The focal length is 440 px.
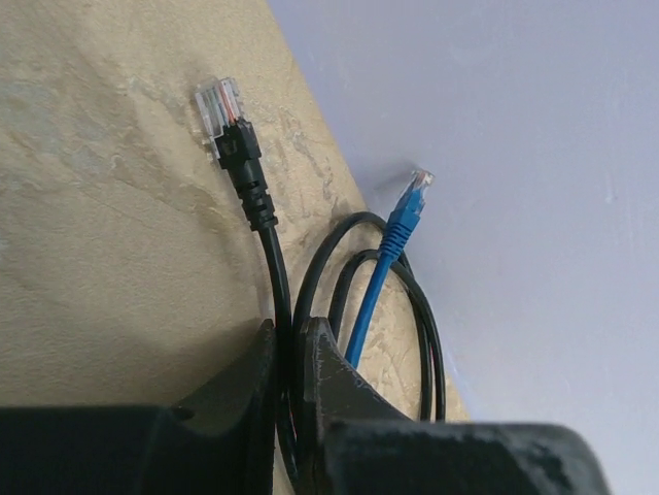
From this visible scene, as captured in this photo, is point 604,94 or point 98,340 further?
point 604,94

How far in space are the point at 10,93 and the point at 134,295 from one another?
52 mm

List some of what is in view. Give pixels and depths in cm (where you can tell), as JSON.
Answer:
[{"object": "loose blue plug", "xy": [409, 196], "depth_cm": 19.9}, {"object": "black cable", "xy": [280, 270]}]

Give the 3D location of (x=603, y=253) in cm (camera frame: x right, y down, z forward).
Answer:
(11.9, 0.3, 19.3)

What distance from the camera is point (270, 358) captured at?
0.10m

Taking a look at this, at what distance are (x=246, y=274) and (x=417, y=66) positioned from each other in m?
0.10

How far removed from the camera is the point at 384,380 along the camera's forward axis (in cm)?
20.7

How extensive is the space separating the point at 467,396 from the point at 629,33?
9.06 inches

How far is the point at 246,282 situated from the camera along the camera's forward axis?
142 millimetres

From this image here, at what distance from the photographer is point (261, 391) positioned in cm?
8.6

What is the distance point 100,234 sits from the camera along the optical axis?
0.344 ft

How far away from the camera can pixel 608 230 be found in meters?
0.18

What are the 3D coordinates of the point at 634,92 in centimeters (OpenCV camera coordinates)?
(10.2, -5.2, 14.9)

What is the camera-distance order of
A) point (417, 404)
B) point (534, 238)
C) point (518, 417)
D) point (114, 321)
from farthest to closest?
point (518, 417)
point (417, 404)
point (534, 238)
point (114, 321)

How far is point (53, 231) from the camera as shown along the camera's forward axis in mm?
96

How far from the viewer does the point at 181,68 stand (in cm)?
13.0

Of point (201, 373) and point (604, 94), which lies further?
point (604, 94)

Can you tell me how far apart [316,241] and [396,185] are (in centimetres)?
5.6
